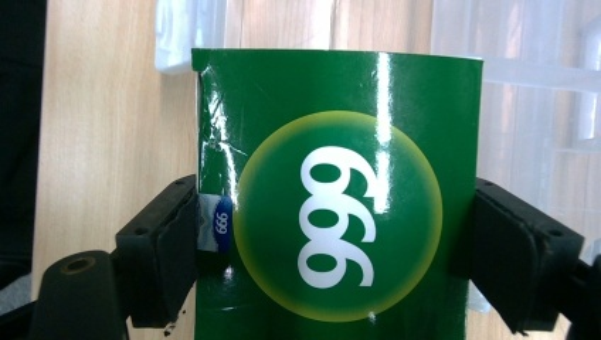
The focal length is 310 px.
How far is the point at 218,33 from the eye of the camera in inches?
6.49

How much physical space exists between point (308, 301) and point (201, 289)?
0.094ft

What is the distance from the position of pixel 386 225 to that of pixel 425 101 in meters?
0.033

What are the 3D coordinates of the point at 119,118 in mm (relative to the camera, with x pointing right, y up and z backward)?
(-143, 41, -244)

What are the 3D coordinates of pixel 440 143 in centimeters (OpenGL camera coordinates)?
(3.5, 0.7, -7.8)

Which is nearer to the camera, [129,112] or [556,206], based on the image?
[129,112]

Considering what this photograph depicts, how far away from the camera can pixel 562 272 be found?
2.47 inches

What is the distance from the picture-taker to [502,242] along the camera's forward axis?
0.072m

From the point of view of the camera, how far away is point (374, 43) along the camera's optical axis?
10.53 inches

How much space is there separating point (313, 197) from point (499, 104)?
28.6 centimetres

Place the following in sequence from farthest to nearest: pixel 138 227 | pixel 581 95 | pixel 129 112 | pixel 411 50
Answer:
pixel 581 95 > pixel 411 50 > pixel 129 112 > pixel 138 227

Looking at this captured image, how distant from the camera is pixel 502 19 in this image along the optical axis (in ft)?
0.925

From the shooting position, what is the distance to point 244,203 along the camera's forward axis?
3.08 inches

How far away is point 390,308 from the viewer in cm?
8.1

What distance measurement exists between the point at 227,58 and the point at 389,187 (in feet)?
0.168

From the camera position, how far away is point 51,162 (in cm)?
23.8

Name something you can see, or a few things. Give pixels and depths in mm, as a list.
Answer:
- box (339, 206): 77 mm

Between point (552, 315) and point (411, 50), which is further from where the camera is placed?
point (411, 50)
